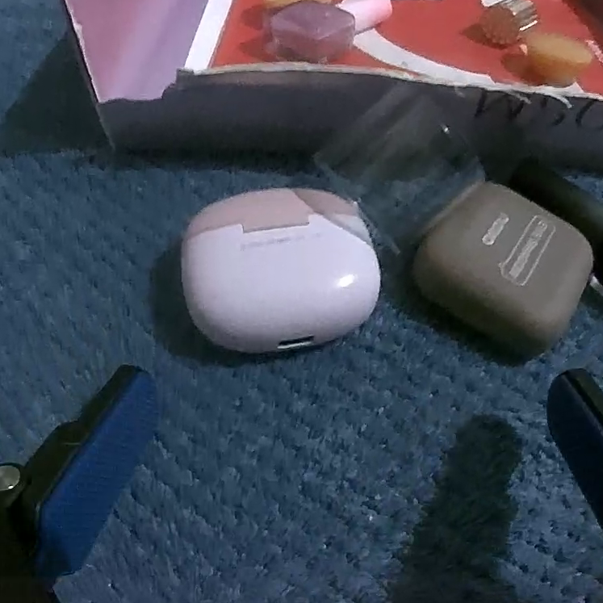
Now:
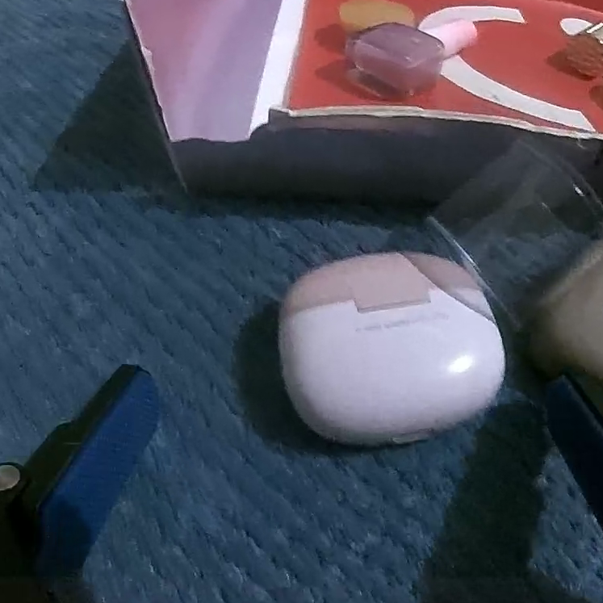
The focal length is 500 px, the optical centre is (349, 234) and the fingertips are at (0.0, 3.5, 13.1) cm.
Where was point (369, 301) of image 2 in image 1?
[254, 224]
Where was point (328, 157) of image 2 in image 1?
[236, 113]
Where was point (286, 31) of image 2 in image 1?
[216, 12]
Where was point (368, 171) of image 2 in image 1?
[274, 125]
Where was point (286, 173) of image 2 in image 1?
[201, 129]
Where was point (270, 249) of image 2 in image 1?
[184, 195]
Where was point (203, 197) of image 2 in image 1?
[130, 154]
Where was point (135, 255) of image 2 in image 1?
[69, 206]
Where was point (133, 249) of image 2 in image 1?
[68, 201]
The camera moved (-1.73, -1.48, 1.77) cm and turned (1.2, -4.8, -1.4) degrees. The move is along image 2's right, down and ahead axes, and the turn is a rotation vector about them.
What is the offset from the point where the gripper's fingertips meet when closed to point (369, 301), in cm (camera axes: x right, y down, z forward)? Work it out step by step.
Match in image 1: (254, 224)
Lens distortion: small
With the camera's turn undone = (254, 224) rotated by (-1.2, 4.8, 1.4) degrees = (297, 233)
Parallax in x = 297 - 369 = -72 px
Pixels from centre = 297 - 349 = -52 px
Depth = (focal length × move right - pixels from centre × move ahead) / parallax = (500 × (-1.73) - (-52) × 1.77) / (-72) = (-865 - (-92.04)) / (-72) = -772.96 / (-72) = 10.7 cm
Right of the camera = (x - centre x) × depth / focal length = (369 - 349) × 10.7 / 500 = 0.4 cm
Down from the camera = (y - centre y) × depth / focal length = (301 - 234) × 10.7 / 500 = 1.4 cm
Offset = (right, down, depth) - fingertips = (0.4, 1.4, 10.7) - (0.0, 3.5, 13.1) = (0.4, -2.1, -2.4) cm
Between the fingers? no
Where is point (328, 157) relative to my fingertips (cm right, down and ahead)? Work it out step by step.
Match in image 1: (236, 113)
Lens distortion: too large to triangulate
Depth by eye ≈ 13.8 cm
Right of the camera = (x - centre x) × depth / focal length = (328 - 349) × 13.8 / 500 = -0.6 cm
Down from the camera = (y - centre y) × depth / focal length = (157 - 234) × 13.8 / 500 = -2.1 cm
Offset = (right, down, depth) - fingertips = (-0.6, -2.1, 13.8) - (0.0, 3.5, 13.1) = (-0.6, -5.6, 0.7) cm
Between the fingers? no
